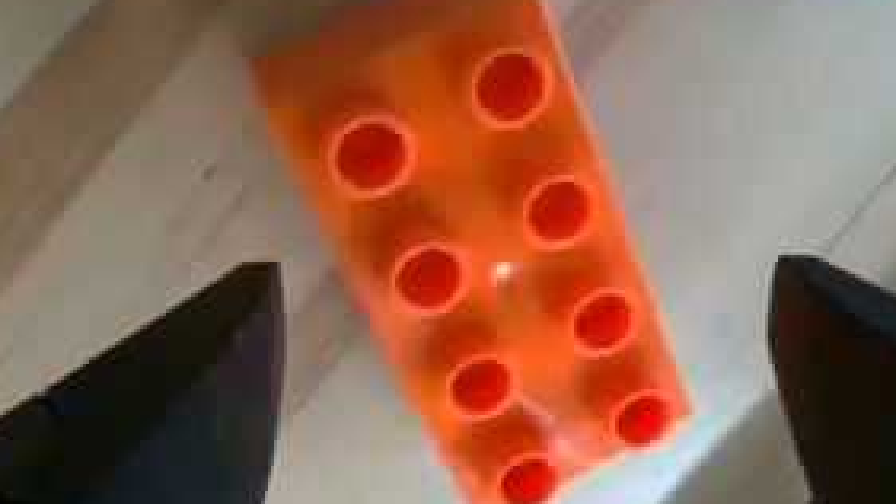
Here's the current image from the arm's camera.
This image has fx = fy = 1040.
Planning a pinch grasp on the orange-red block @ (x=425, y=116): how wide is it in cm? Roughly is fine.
3 centimeters.
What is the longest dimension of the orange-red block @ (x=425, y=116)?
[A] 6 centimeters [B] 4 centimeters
A
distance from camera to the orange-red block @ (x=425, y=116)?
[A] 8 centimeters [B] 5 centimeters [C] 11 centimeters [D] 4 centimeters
C
